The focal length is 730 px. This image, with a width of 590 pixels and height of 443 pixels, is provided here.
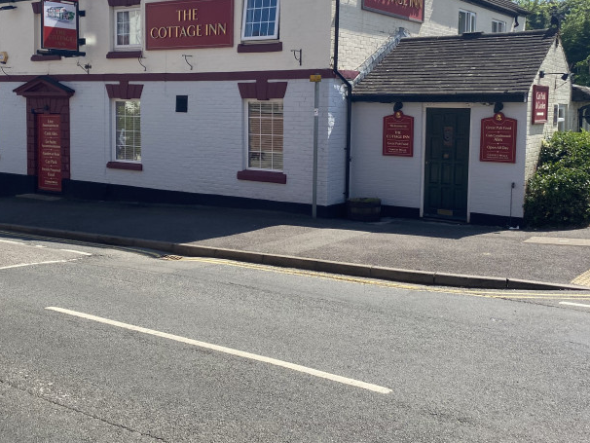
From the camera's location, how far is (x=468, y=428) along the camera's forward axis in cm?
562

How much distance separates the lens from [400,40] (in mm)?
19179

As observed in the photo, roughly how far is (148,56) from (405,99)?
7.39 m

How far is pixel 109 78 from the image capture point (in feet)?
67.3

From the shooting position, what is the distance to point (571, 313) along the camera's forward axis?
9.23 metres

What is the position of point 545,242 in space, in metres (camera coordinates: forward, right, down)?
(13.73, 4.62, 0.38)

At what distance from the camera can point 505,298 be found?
10169mm

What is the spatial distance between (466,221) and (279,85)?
212 inches

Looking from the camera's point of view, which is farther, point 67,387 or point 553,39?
point 553,39

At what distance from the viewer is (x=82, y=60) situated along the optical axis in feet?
69.1

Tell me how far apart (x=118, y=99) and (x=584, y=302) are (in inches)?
576

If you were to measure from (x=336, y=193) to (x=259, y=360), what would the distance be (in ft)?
34.9

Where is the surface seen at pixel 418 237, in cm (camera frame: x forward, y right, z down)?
(1455, 242, 29)

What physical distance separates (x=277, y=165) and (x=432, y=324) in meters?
10.1

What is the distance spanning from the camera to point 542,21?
60007 mm

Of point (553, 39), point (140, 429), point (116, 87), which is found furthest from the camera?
point (116, 87)

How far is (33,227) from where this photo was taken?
16.5 m

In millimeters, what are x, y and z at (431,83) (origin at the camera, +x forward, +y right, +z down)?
(16520, 3095, -3136)

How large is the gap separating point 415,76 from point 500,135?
8.86 feet

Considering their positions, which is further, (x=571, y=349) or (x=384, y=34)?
(x=384, y=34)

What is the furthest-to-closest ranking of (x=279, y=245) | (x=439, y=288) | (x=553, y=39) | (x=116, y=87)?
(x=116, y=87) → (x=553, y=39) → (x=279, y=245) → (x=439, y=288)

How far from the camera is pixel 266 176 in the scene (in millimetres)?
17985
